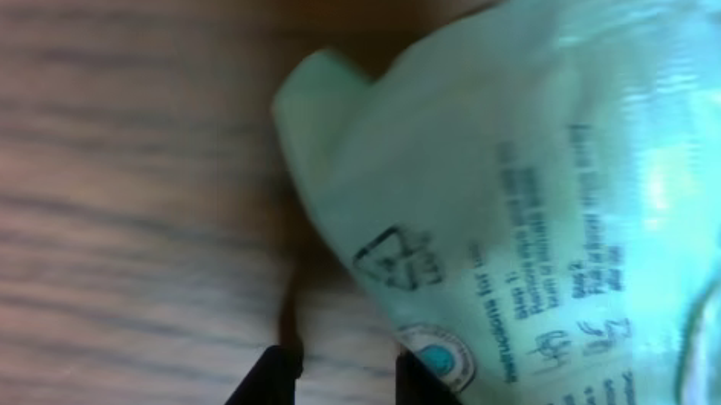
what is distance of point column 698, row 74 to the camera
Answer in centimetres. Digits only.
7.4

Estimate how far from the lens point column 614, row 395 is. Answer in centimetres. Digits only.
8.6

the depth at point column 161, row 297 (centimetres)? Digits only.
9.4

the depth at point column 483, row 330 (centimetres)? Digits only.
8.0

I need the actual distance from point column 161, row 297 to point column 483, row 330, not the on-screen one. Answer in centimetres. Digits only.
6.0

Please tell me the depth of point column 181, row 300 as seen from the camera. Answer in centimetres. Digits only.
9.5

